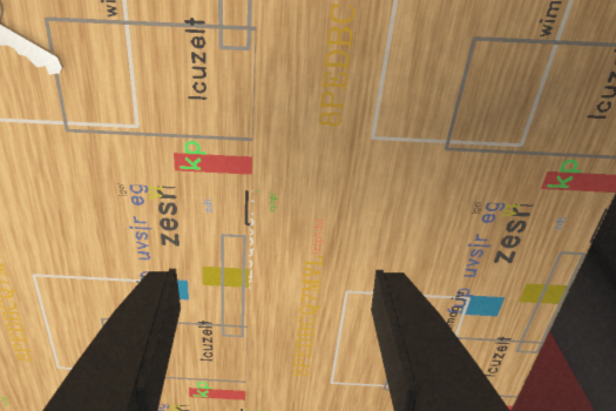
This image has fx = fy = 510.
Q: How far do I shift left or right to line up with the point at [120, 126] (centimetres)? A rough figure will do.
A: 6 cm to the left, roughly.
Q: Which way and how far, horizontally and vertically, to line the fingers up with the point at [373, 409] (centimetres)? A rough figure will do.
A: About 6 cm to the right and 17 cm down.
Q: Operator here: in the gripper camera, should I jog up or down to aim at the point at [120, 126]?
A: Up from the camera's view.
